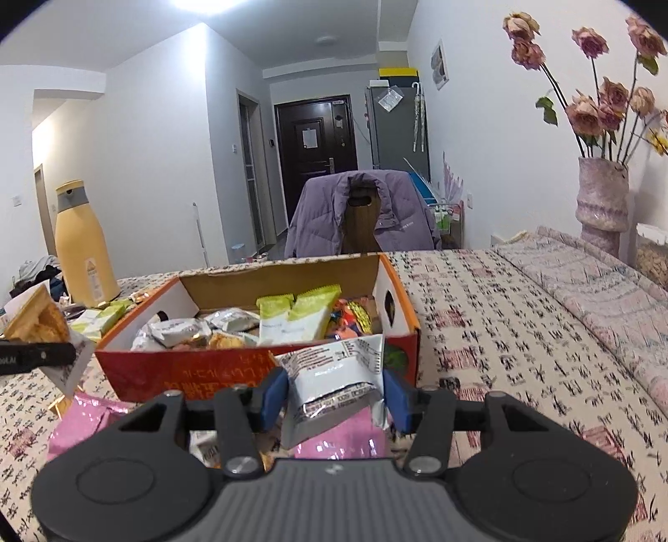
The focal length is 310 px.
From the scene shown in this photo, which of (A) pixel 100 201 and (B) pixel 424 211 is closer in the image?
(B) pixel 424 211

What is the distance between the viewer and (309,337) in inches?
10.78

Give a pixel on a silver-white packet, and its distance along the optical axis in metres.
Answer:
[338, 380], 0.132 metres

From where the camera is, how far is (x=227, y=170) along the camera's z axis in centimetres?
282.7

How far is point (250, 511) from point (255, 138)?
4.393m

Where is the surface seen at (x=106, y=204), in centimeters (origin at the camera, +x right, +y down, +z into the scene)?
(-249.8, -105.9, 259.6)

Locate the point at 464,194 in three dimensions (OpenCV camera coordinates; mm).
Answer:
(840, -693, 1808)

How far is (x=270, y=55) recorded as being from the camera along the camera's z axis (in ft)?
10.324

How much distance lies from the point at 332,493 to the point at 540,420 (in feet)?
0.197

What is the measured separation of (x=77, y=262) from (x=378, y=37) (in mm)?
3813

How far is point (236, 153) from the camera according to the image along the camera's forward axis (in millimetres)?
3015

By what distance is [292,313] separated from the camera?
0.336 m

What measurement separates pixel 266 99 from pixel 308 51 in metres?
1.024

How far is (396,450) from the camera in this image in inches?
8.40

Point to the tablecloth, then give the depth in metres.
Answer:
[501,334], 0.341 metres

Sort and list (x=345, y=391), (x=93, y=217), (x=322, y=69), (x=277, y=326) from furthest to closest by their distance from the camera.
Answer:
(x=322, y=69) > (x=93, y=217) > (x=277, y=326) > (x=345, y=391)

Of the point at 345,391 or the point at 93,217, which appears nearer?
the point at 345,391

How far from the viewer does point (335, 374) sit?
13.4 cm

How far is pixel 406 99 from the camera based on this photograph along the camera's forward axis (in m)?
2.498
